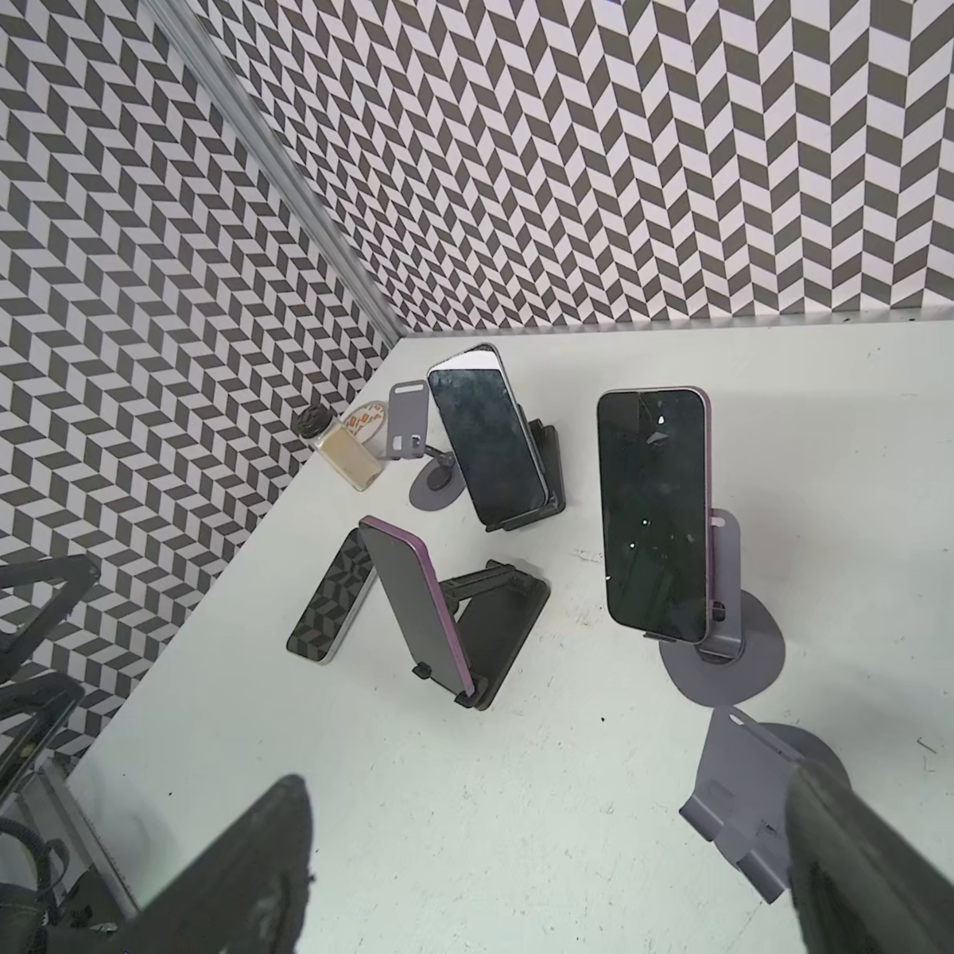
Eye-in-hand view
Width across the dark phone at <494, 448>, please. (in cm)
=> 7.2 cm.
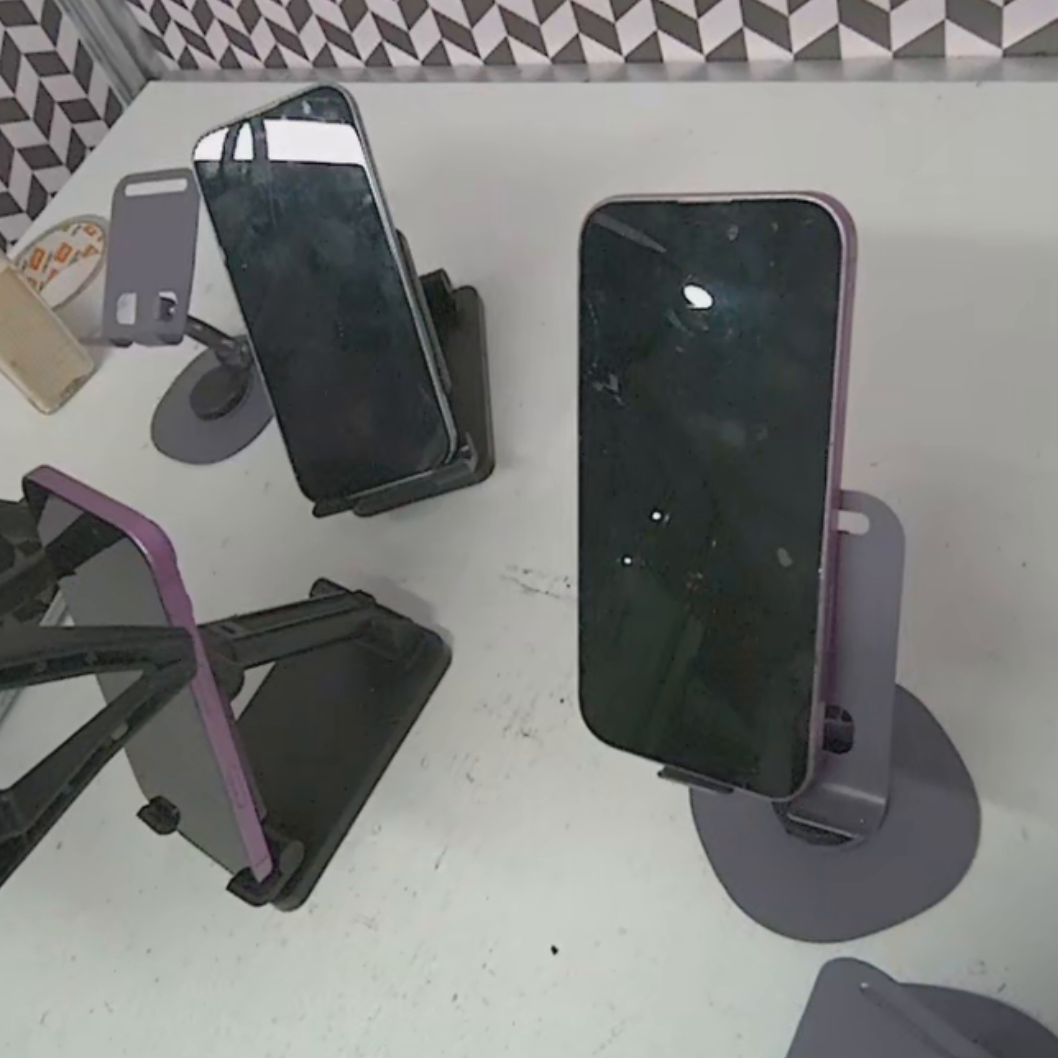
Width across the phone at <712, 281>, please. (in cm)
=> 6.6 cm.
